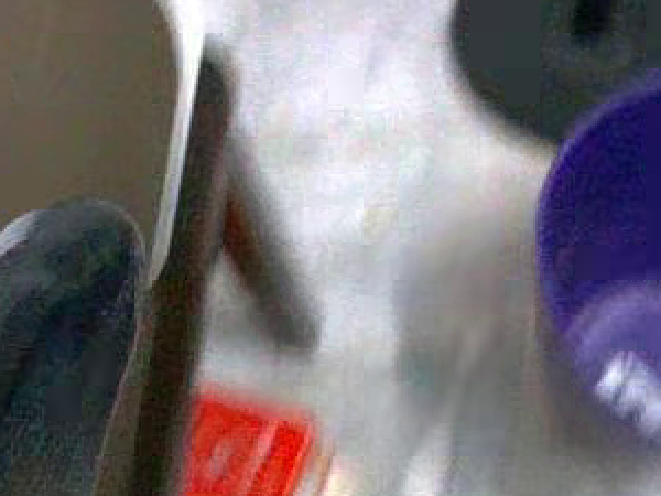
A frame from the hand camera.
Please tell me whether the packet at [250, 477] or pixel [443, 428] is farther from the camera. Pixel [443, 428].
I'd like to know the distance between the packet at [250, 477] and pixel [177, 256]. 307 millimetres.
ok so pixel [624, 344] and pixel [177, 256], which one is further away from the camera in this shot Pixel [624, 344].
What is the Euclidean distance between pixel [633, 60] and pixel [307, 146]? 340 millimetres.
Distance of pixel [307, 146] from the lens? 907 millimetres.
depth from camera for pixel [329, 241] 865 millimetres.
Using depth, how far is pixel [492, 437] from pixel [624, 344]? 142 millimetres.
